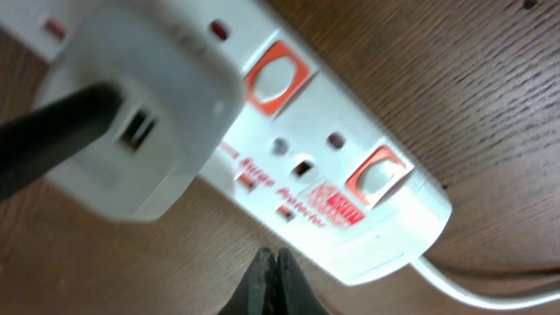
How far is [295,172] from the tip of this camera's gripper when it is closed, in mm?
36

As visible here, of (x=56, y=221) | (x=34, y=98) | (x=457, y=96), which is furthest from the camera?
(x=56, y=221)

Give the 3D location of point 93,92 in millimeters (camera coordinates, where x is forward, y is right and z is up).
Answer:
(64, -42, 15)

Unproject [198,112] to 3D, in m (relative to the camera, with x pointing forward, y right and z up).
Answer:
(0.073, -0.020, 0.011)

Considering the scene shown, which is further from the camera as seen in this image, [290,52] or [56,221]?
[56,221]

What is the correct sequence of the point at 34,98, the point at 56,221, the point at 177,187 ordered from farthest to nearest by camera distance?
the point at 56,221
the point at 34,98
the point at 177,187

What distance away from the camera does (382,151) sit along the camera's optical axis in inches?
4.31

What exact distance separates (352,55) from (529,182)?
104 mm

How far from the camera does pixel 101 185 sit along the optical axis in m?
0.087

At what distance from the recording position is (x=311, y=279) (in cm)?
18.8

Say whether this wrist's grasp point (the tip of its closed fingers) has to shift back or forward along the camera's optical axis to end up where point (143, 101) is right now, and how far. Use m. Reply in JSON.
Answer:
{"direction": "back", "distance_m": 0.026}

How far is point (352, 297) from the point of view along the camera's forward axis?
7.52 inches

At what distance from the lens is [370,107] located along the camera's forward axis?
0.408 feet

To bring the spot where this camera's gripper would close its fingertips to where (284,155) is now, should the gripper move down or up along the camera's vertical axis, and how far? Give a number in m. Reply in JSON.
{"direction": "up", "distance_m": 0.035}

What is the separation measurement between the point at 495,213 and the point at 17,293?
1.229 ft

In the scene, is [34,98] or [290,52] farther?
[34,98]

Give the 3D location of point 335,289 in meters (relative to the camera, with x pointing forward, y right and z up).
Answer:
(0.189, 0.039, -0.089)

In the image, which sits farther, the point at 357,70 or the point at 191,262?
the point at 191,262

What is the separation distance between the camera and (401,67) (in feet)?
0.376

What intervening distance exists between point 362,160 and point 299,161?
0.024 metres

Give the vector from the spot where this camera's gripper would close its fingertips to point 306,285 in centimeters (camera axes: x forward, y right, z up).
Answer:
(-2.8, 0.7, 0.5)

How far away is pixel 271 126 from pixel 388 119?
55mm

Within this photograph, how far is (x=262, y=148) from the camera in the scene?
0.366ft

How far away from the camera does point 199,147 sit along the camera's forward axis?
3.11 inches

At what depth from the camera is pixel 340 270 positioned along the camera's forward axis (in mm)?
142

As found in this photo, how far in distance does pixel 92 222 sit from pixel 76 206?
15 mm

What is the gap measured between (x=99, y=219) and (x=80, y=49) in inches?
6.08
